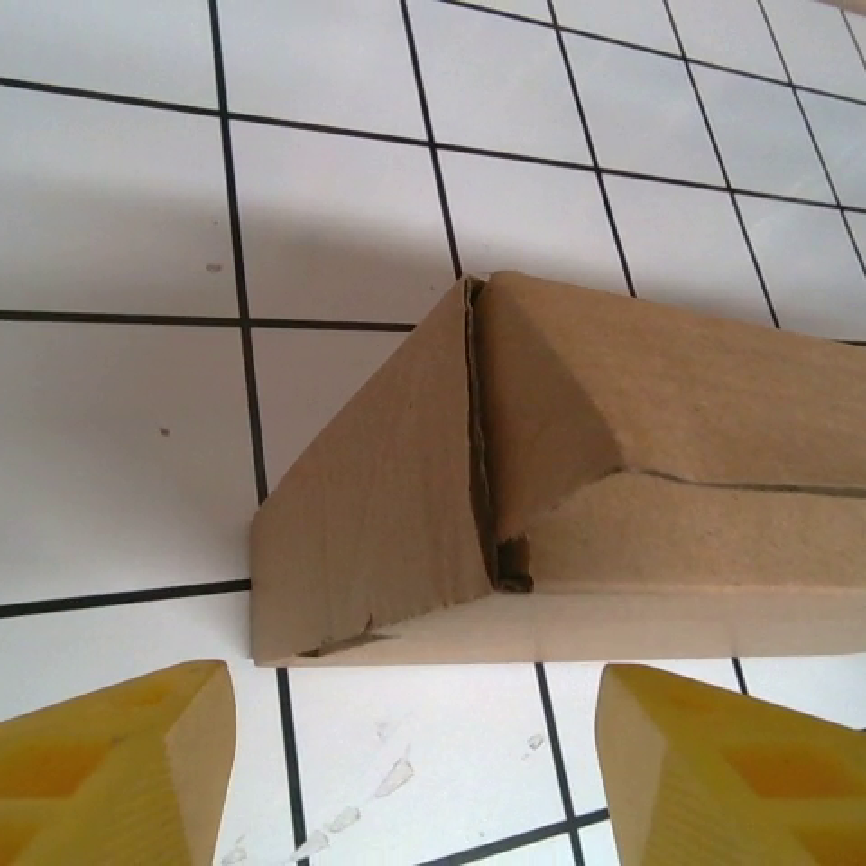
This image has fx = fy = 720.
Input: Say whether I should move up or down, in my camera's view, to point at the cardboard near [578, 473].
Output: Looks like up.
Input: How far should the hand move laterally to line up with the cardboard near [578, 473]?
Output: 2.0 cm right, approximately.
